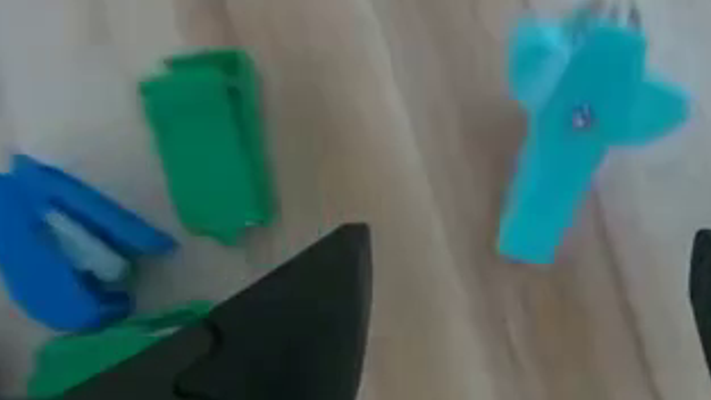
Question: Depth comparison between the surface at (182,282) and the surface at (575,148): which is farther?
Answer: surface at (182,282)

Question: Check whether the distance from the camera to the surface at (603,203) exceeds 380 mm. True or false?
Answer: false

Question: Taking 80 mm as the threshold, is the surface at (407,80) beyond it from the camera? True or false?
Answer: true

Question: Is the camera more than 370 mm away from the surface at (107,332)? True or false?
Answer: false

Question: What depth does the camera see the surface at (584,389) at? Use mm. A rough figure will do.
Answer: 162

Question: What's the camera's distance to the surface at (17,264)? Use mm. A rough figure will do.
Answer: 163

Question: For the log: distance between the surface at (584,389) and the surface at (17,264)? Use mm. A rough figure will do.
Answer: 122

